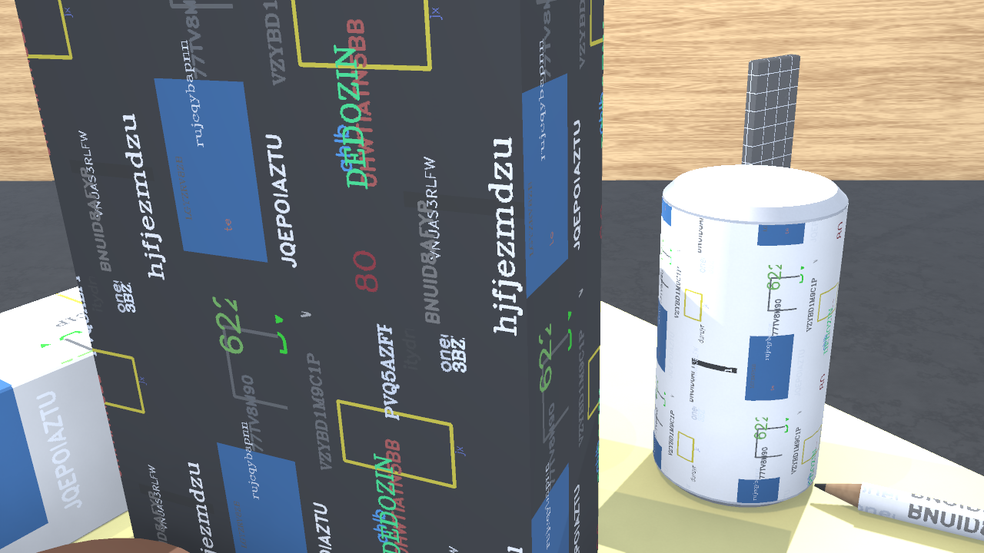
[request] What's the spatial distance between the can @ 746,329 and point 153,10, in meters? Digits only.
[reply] 0.215
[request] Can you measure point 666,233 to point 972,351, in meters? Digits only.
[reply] 2.069
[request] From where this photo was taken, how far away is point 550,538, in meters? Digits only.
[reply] 0.256
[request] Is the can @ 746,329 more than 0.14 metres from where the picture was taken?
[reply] yes
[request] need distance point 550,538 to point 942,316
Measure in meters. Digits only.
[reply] 2.321
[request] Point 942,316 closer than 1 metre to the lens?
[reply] no
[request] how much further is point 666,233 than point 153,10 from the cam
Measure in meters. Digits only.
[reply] 0.095
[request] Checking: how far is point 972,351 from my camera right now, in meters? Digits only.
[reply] 2.084
